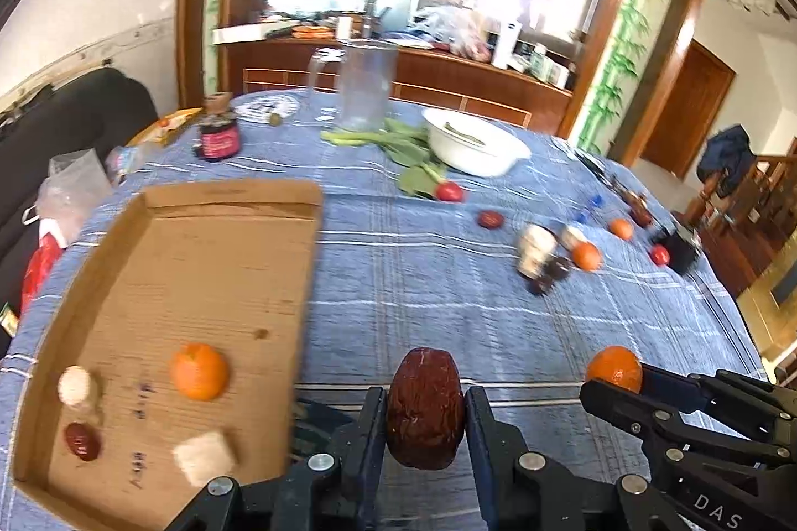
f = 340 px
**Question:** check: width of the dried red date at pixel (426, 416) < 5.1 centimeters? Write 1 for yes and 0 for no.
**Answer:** 1

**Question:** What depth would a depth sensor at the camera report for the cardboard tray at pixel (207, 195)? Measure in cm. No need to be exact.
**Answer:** 26 centimeters

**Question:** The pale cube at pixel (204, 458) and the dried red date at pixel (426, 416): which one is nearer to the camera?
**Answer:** The dried red date

